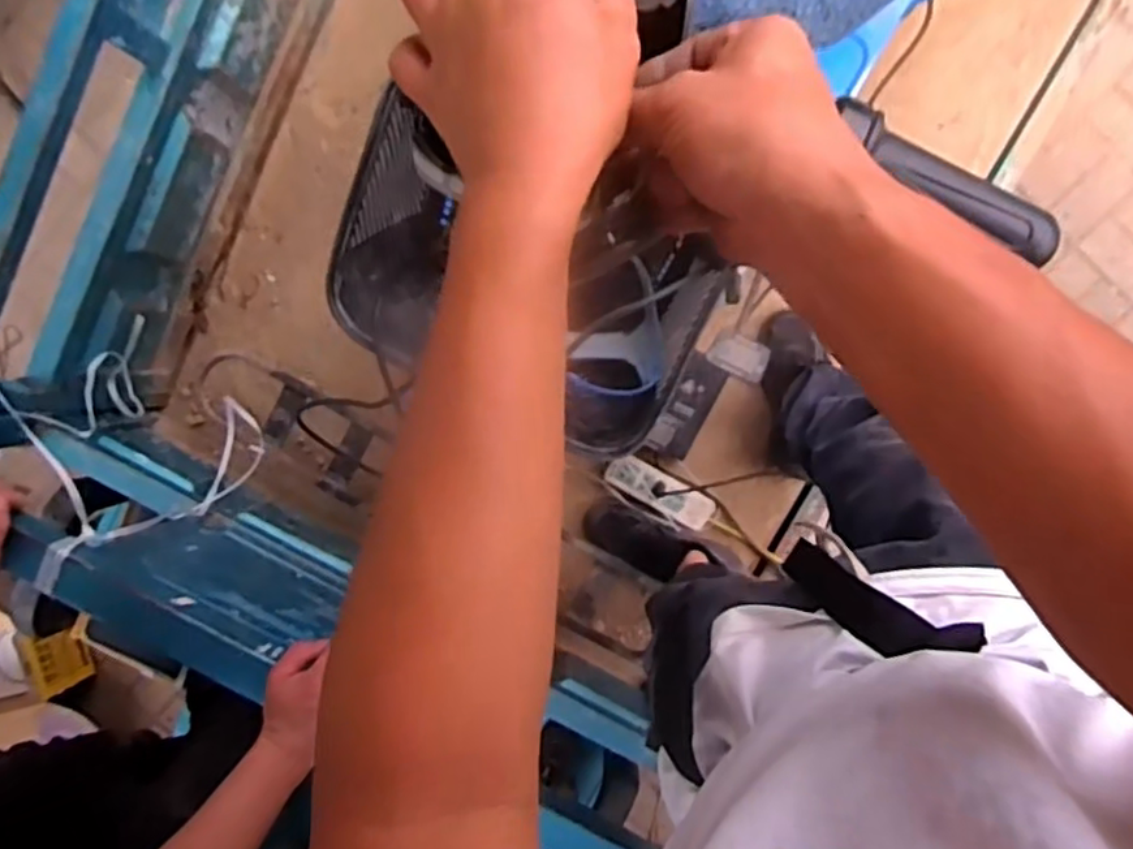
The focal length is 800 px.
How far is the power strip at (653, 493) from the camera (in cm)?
133.7
